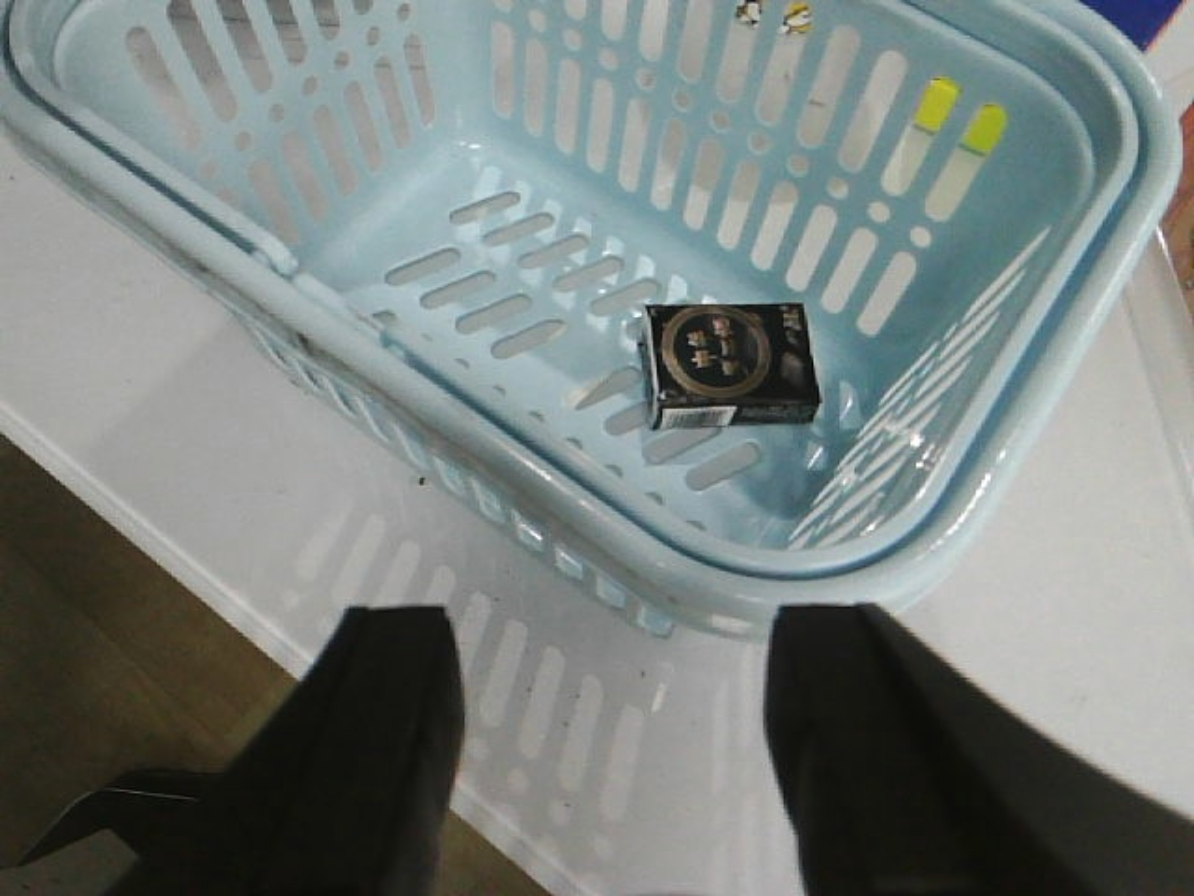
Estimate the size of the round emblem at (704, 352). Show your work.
Real size ≈ 4.7 cm
Edges: (663, 352), (769, 352)
Size in the image = 769 - 663 = 106 px
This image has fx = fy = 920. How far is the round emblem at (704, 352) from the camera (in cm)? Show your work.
Distance = focal length × real size / size in the image = 920 × 4.7 / 106 = 40.8 cm
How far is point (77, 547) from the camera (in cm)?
115.1
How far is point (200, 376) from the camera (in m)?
0.426
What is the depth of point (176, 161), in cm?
33.9
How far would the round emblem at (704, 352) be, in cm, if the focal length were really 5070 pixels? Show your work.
Distance = focal length × real size / size in the image = 5070 × 4.7 / 106 = 224.8 cm
